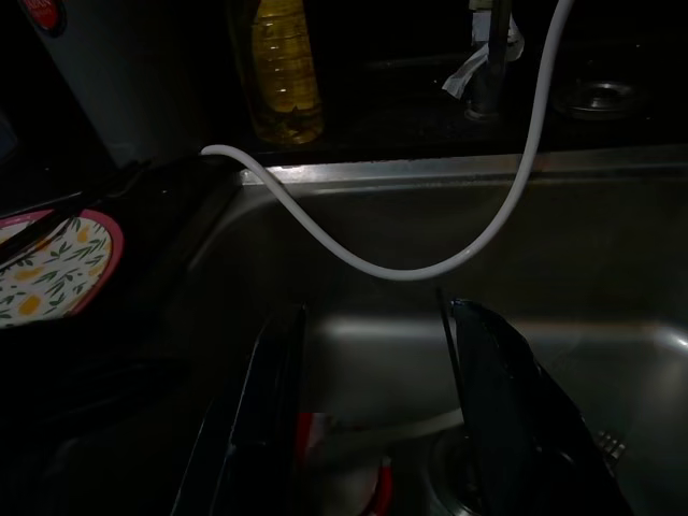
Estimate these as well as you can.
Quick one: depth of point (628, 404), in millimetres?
about 406 millimetres
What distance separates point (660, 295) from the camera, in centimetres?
about 41.7 centimetres
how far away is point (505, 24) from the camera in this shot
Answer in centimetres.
about 33.2 centimetres
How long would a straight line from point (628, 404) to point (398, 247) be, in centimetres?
about 26.2 centimetres
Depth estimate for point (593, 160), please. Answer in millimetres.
about 377 millimetres
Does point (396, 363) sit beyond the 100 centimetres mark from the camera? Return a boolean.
false
